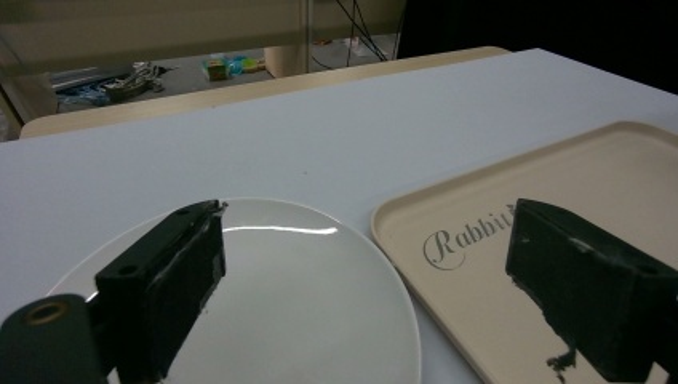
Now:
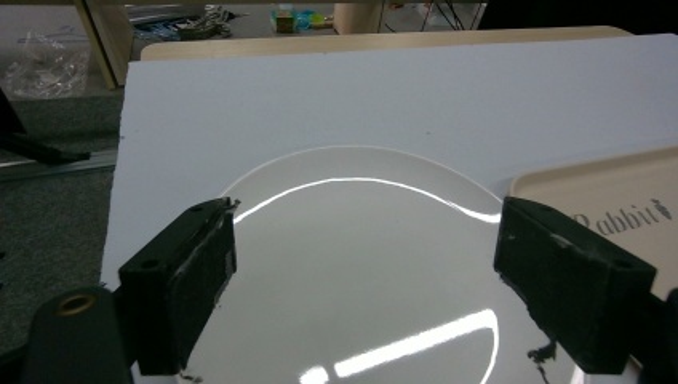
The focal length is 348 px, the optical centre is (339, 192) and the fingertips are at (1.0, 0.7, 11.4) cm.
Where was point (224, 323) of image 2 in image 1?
out of view
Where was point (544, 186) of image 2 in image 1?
[406, 210]
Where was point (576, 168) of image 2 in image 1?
[438, 187]
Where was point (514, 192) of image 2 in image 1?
[374, 223]
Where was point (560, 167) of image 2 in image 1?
[422, 188]
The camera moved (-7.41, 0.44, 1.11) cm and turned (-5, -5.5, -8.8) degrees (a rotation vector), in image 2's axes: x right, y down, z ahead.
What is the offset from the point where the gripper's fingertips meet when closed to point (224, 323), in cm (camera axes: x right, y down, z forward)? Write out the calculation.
Match in image 1: out of view, so can't triangulate
Depth ≈ 16.6 cm
Right of the camera = (x - centre x) × depth / focal length = (224 - 339) × 16.6 / 348 = -5.5 cm
Down from the camera = (y - centre y) × depth / focal length = (323 - 192) × 16.6 / 348 = 6.2 cm
Offset = (right, down, depth) - fingertips = (-5.5, 6.2, 16.6) - (1.0, 0.7, 11.4) = (-6.5, 5.5, 5.2) cm
Between the fingers? no
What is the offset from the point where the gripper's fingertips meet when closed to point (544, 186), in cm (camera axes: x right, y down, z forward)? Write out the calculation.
Match in image 1: (406, 210)
Lens distortion: small
Corrected for the turn = (406, 210) rotated by (5, 5.5, 8.8) degrees = (440, 193)
Disparity in x = 440 - 544 = -104 px
Pixels from centre = 440 - 339 = 101 px
Depth = (focal length × move right - pixels from centre × move ahead) / disparity = (348 × (-7.41) - 101 × 1.11) / (-104) = (-2578.68 - 112.11) / (-104) = -2690.79 / (-104) = 25.9 cm
Right of the camera ≈ 15.4 cm
Down from the camera ≈ -0.4 cm
Offset = (right, down, depth) - fingertips = (15.4, -0.4, 25.9) - (1.0, 0.7, 11.4) = (14.4, -1.1, 14.5) cm
Between the fingers? no
